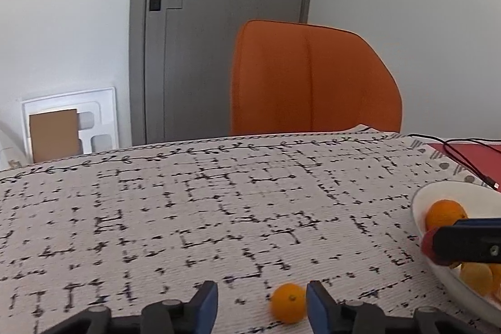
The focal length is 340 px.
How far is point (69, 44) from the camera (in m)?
1.169
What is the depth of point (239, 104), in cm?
59.8
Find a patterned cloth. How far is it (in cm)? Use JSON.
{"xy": [126, 230], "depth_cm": 25.6}
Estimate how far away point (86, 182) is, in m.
0.311
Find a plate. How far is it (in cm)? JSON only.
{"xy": [481, 202], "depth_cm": 30.9}
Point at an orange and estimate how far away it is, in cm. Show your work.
Position in the image: (288, 297)
Edge pixels: (288, 283), (288, 323)
Size in pixels = 323 - 283 = 40 px
Real size ~ 2.5 cm
Depth = focal length * real size / size in pixels = 340 * 2.5 / 40 = 21.2 cm
